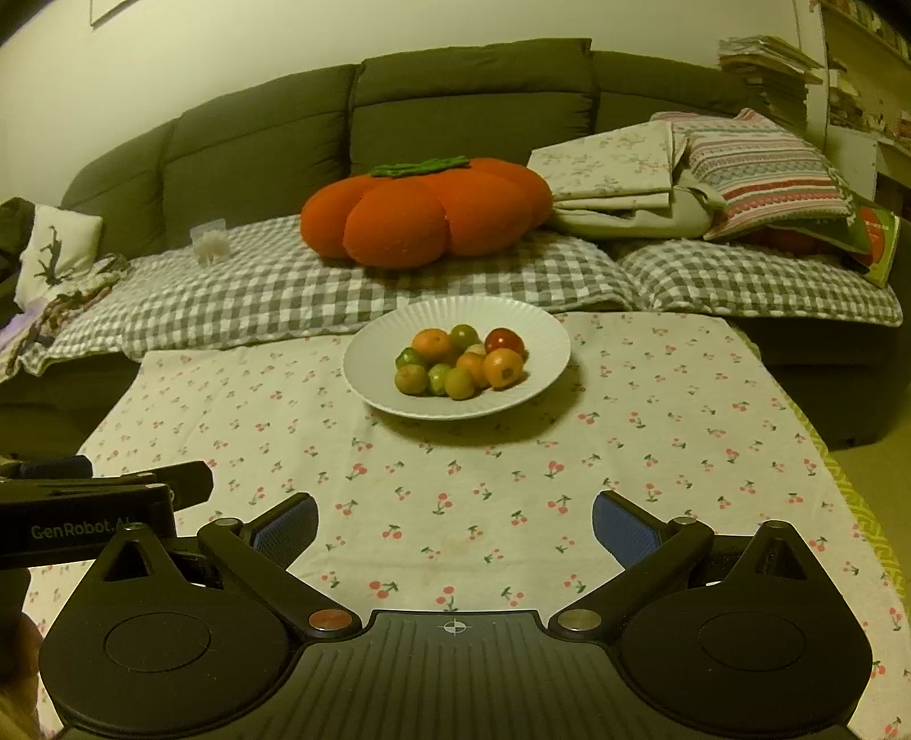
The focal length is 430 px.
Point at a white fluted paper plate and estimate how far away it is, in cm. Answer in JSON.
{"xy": [368, 363], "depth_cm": 40.1}
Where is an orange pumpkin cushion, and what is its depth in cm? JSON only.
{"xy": [399, 217], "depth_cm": 46.3}
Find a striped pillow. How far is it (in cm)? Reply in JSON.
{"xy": [770, 176], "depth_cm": 48.0}
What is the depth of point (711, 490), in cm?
27.3
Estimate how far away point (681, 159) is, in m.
0.58
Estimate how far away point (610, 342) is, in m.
0.44
